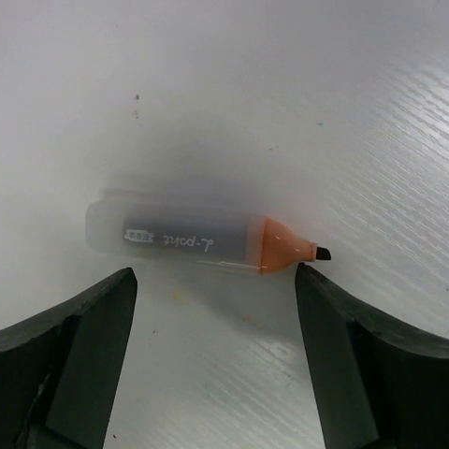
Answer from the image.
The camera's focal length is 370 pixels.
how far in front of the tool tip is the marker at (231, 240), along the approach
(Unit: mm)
About 12 millimeters along the axis.
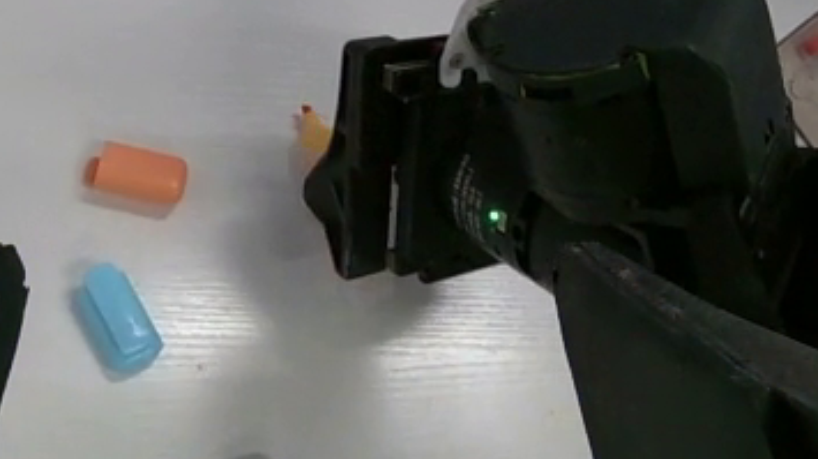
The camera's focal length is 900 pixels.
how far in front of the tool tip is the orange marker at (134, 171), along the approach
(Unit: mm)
About 169 millimeters along the axis.
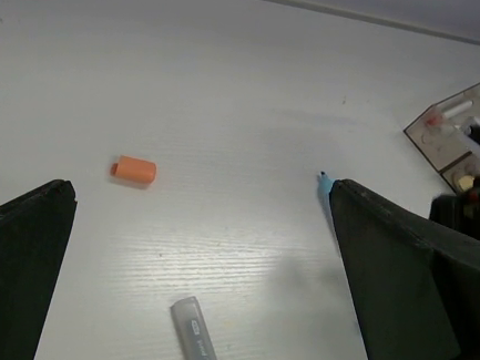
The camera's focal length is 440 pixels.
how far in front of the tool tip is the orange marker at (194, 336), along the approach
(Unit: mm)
About 24 millimeters along the axis.
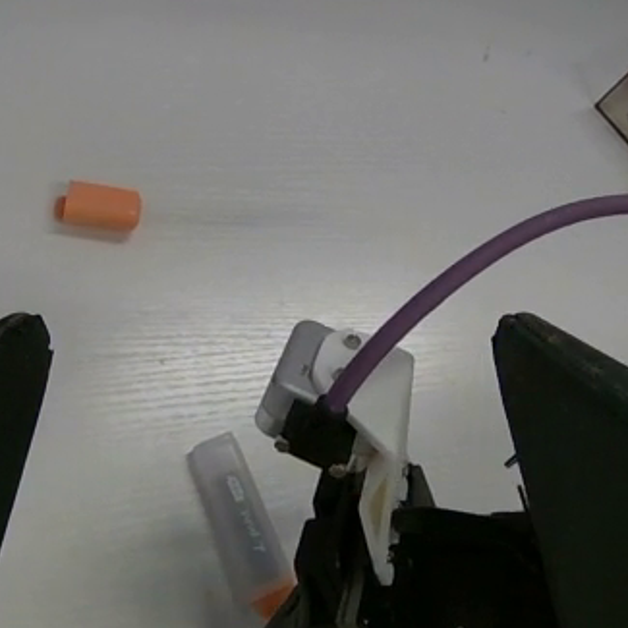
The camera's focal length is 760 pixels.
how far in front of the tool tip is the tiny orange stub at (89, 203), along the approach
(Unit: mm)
About 187 millimeters along the axis.
